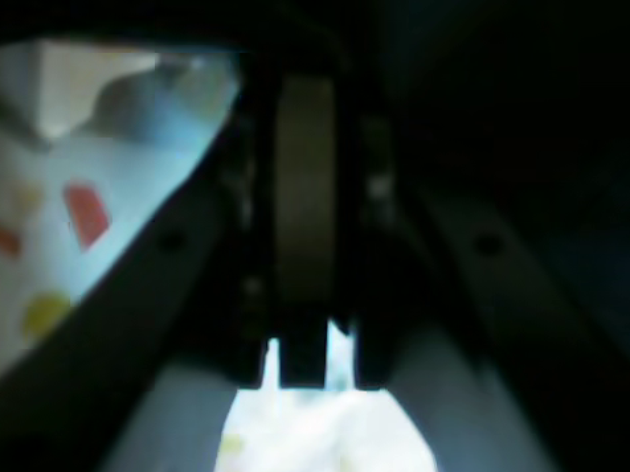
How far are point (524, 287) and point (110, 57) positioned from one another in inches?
3.85

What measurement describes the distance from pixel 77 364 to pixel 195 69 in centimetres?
8.8

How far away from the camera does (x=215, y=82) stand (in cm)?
14.5

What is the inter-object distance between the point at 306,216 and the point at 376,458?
0.343 ft

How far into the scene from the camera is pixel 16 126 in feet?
0.467

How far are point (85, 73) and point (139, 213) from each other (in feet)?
0.099

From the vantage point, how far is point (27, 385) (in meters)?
0.066

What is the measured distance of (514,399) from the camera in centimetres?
6.4

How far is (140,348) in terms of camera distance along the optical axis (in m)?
0.070

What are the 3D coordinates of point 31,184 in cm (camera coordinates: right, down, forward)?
(-5.7, -1.1, 14.7)

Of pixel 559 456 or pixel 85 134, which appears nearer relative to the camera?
pixel 559 456

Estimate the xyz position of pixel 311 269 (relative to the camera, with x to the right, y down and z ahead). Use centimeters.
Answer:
(0.0, 0.4, 9.4)

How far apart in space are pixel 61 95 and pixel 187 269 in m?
0.078

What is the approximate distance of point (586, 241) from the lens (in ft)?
0.499

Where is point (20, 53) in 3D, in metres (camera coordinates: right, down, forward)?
(-0.056, -0.035, 0.138)

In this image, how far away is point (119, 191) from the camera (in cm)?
14.9

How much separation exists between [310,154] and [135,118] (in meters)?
0.062

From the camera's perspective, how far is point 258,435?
0.174 metres

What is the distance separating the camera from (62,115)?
143 mm
